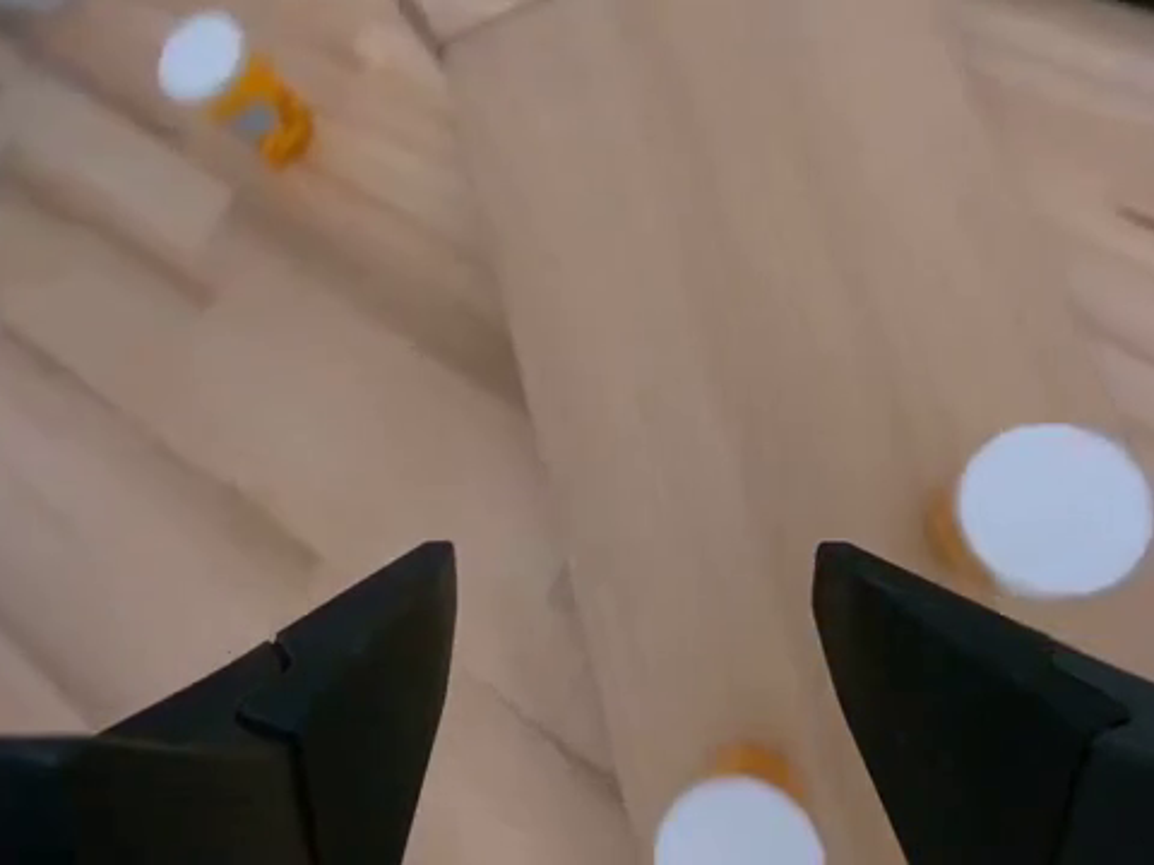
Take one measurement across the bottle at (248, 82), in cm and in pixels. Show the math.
Actual size ≈ 4.1 cm
Endpoints: (212, 119), (271, 60)
Apparent size = √((271 − 212)² + (119 − 60)²) = 83 px
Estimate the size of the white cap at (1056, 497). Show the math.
Actual size ≈ 4.4 cm
Endpoints: (1056, 426), (1056, 597)
Apparent size = 597 − 426 = 171 px
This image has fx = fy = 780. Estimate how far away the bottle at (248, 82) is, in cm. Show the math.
Distance = focal length × actual size ÷ apparent size = 780 × 4.1 ÷ 83 = 38.5 cm
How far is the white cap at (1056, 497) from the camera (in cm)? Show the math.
Distance = focal length × actual size ÷ apparent size = 780 × 4.4 ÷ 171 = 20.1 cm
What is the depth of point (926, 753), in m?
0.079
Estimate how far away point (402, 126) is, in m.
0.407
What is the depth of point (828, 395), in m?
0.282
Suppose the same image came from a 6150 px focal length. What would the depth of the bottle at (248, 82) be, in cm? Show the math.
Distance = focal length × actual size ÷ apparent size = 6150 × 4.1 ÷ 83 = 303.8 cm
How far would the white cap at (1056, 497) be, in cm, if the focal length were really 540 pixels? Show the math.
Distance = focal length × actual size ÷ apparent size = 540 × 4.4 ÷ 171 = 13.9 cm
